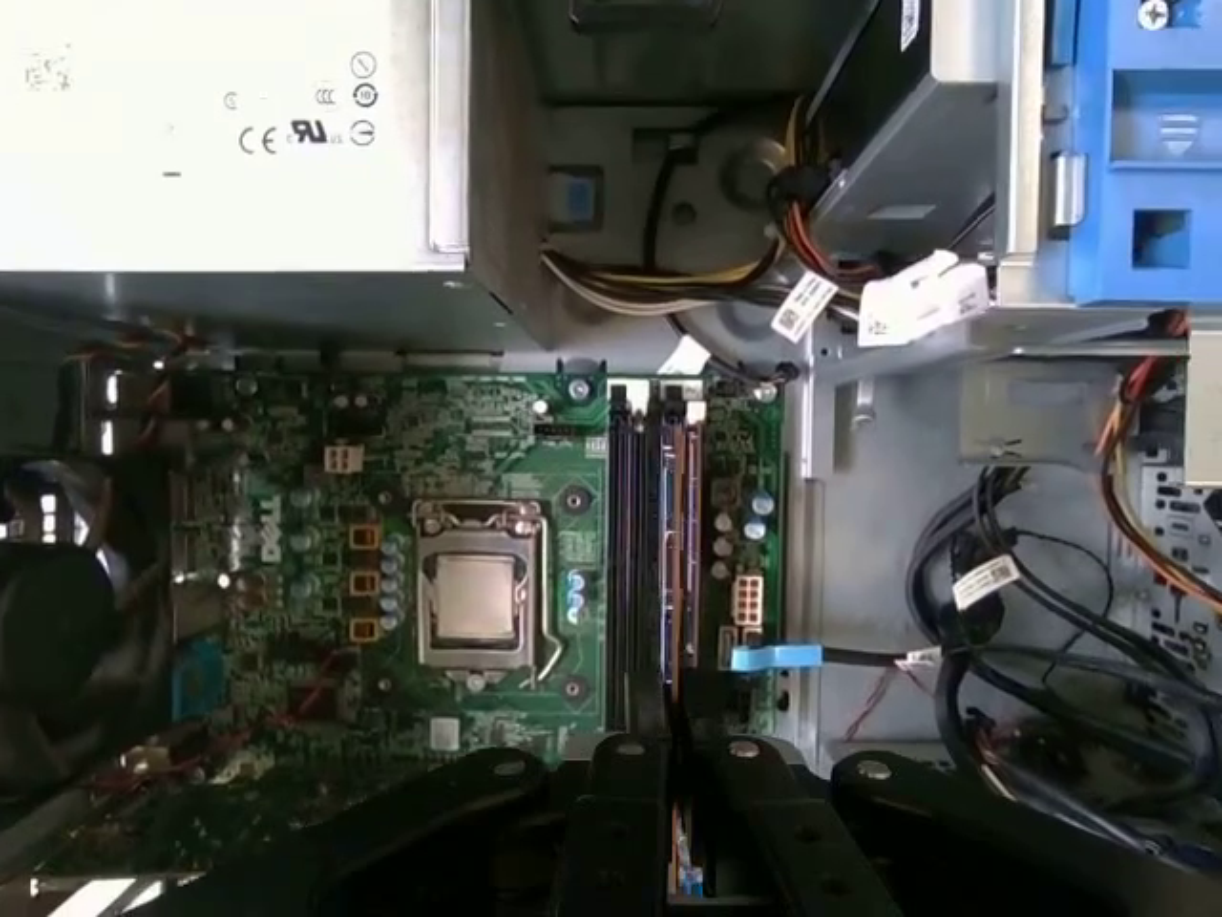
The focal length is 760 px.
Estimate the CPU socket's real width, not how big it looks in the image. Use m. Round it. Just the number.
0.05
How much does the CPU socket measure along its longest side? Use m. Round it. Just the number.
0.07
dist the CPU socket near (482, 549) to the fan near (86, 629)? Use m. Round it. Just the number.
0.13
